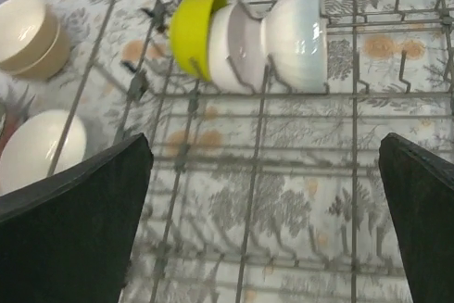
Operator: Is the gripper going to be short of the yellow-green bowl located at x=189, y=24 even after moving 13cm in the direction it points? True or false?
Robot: True
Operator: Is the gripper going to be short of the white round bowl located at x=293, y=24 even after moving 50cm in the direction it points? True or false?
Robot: False
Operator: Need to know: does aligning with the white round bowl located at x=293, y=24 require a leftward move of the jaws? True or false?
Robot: False
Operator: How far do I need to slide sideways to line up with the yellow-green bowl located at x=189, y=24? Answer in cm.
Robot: Left by 8cm
